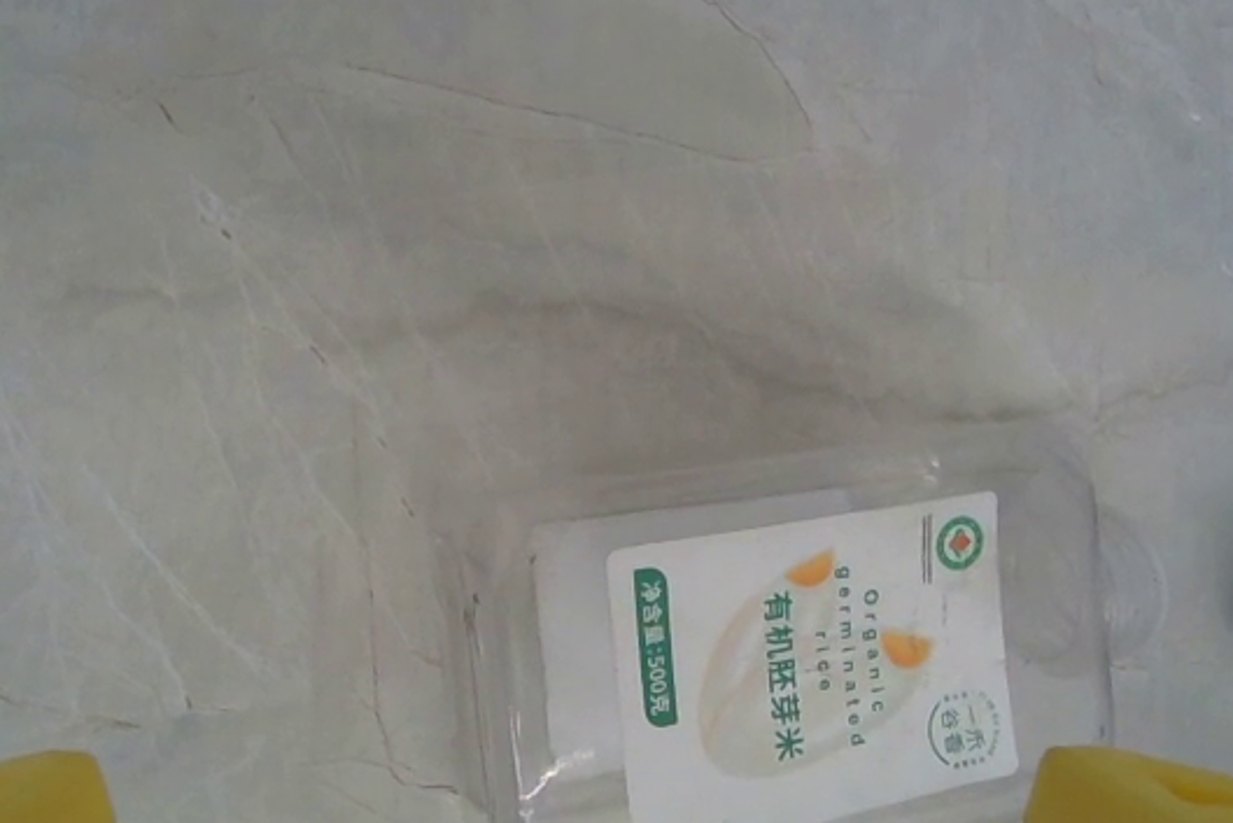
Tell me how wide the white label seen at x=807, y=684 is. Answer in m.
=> 0.06 m
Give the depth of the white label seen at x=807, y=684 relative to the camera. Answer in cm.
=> 18 cm
